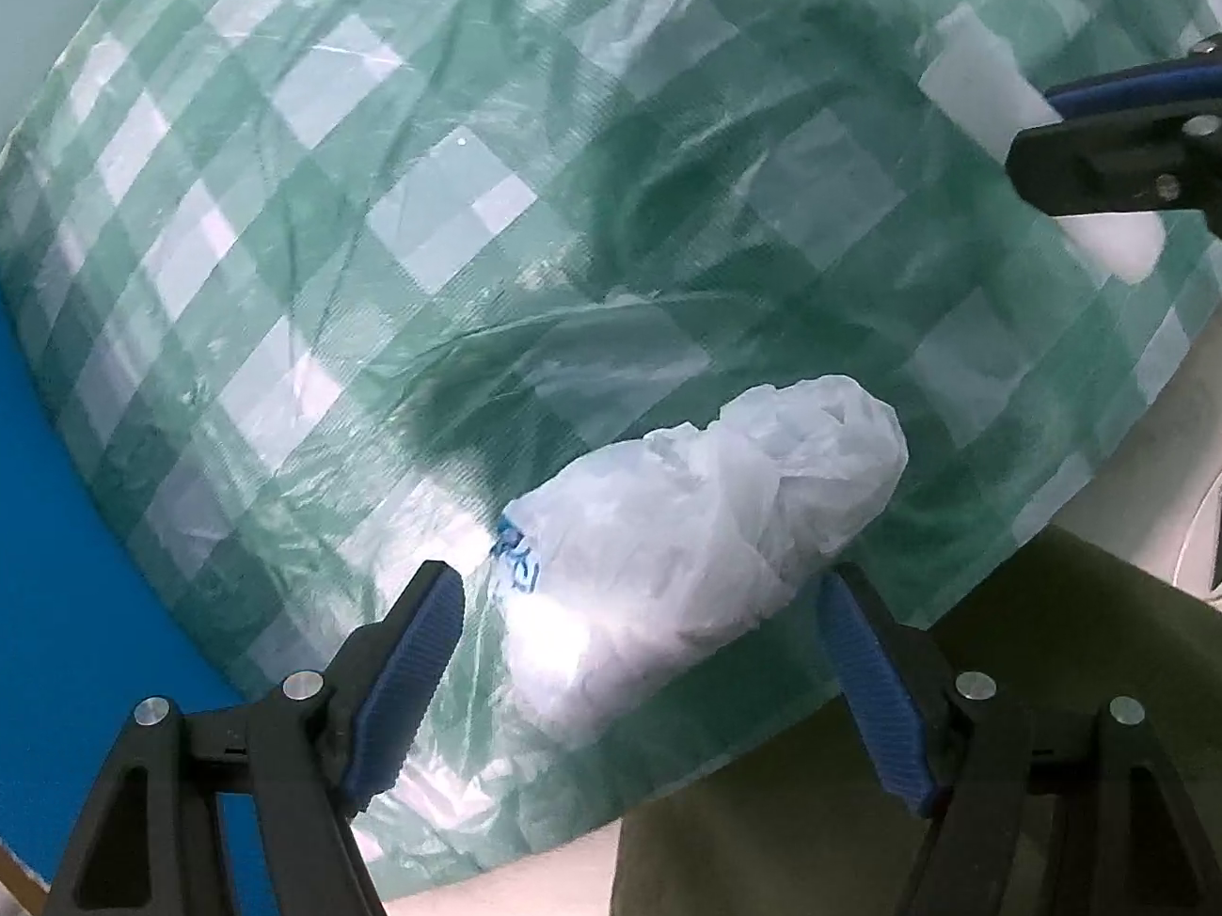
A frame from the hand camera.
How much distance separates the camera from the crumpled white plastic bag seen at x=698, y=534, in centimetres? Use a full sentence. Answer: The crumpled white plastic bag seen at x=698, y=534 lies at roughly 10.8 centimetres from the camera.
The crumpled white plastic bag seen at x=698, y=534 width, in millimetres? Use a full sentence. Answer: The true width of the crumpled white plastic bag seen at x=698, y=534 is 49 millimetres.
